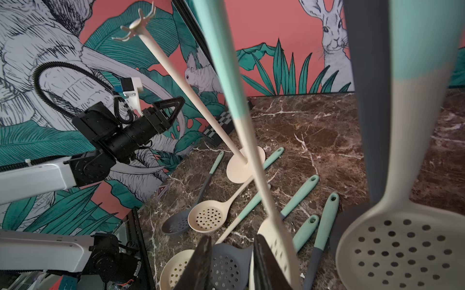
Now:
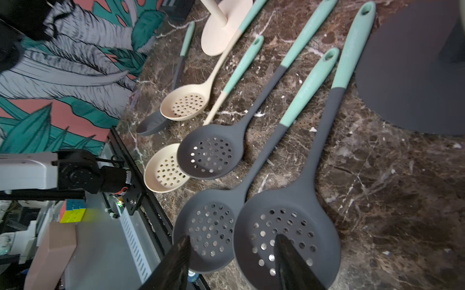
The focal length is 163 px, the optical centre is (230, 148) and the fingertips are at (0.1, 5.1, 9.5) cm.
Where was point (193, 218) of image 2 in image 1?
out of view
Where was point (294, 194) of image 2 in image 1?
out of view
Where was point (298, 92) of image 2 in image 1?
[293, 239]
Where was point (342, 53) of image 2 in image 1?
[320, 221]
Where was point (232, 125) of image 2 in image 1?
[241, 249]
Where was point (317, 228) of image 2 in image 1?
out of view
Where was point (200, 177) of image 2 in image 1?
out of view
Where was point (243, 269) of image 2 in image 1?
out of view
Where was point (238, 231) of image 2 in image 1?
out of view
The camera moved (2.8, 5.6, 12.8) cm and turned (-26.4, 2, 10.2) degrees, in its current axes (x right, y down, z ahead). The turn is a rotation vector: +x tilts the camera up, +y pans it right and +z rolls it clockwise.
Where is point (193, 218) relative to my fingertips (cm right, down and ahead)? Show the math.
In image 1: out of view, so can't triangulate
Depth ≈ 24.6 cm
Right of the camera ≈ -5.6 cm
Down from the camera ≈ 9.8 cm
Offset = (right, down, depth) - fingertips = (-5.6, 9.8, 24.6) - (0.1, 5.1, 9.5) = (-5.7, 4.7, 15.1) cm
Between the fingers? no
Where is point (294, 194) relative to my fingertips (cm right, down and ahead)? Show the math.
In image 1: out of view, so can't triangulate
Depth ≈ 19.3 cm
Right of the camera ≈ 7.6 cm
Down from the camera ≈ 5.1 cm
Offset = (right, down, depth) - fingertips = (7.6, 5.1, 19.3) - (0.1, 5.1, 9.5) = (7.5, 0.0, 9.8) cm
Between the fingers? no
